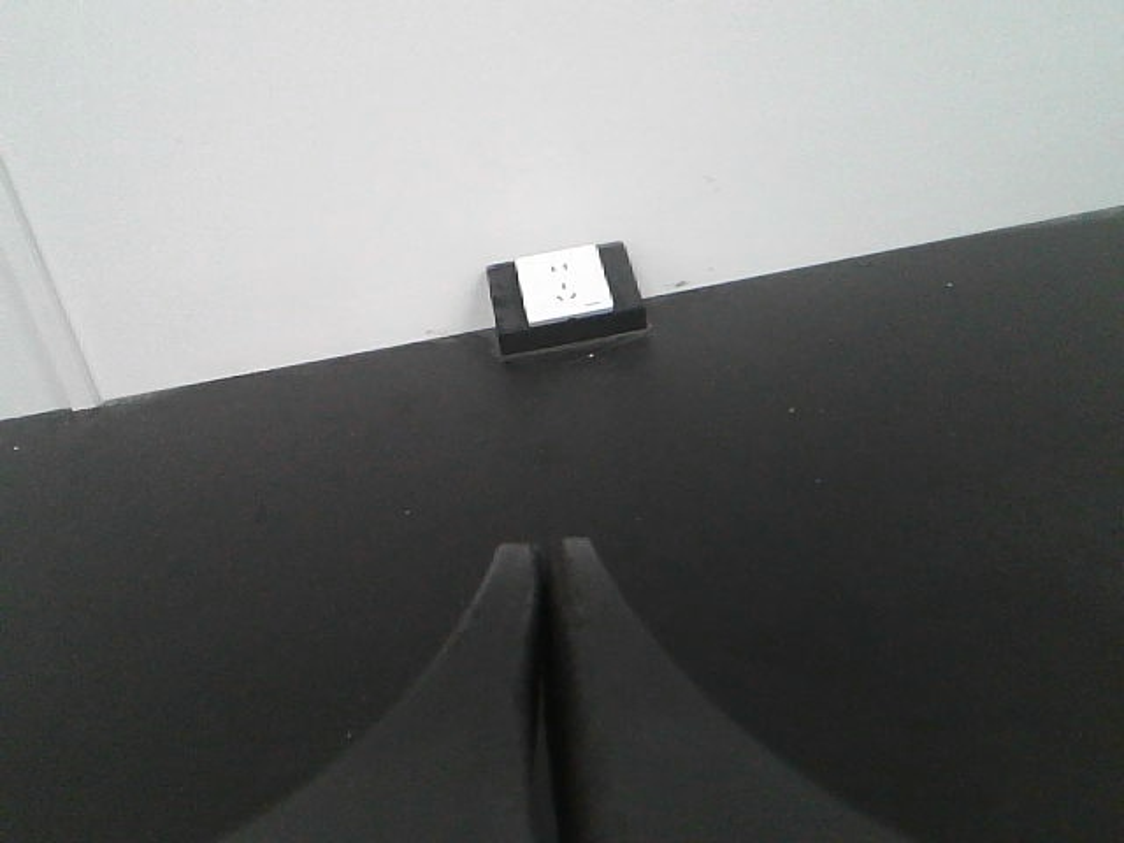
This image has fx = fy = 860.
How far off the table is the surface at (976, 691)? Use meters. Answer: Relative to the table, the height of the surface at (976, 691) is 0.000 meters.
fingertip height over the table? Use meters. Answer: The tool tip's height over the table is 0.244 meters.
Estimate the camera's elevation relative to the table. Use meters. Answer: The lens's height over the table is 0.320 meters.
